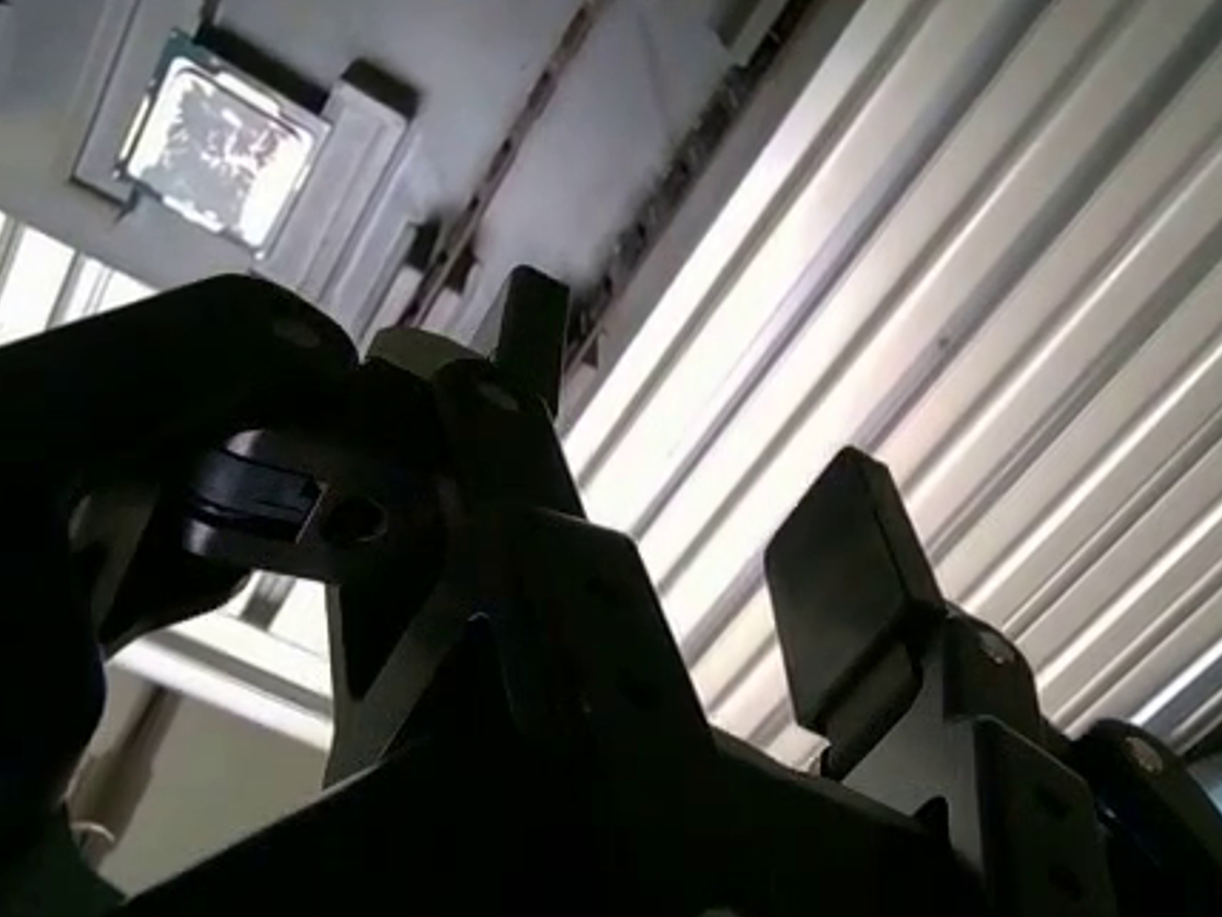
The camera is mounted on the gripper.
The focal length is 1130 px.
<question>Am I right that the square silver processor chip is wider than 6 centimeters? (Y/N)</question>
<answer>N</answer>
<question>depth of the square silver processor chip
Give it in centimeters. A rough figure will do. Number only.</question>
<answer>25</answer>
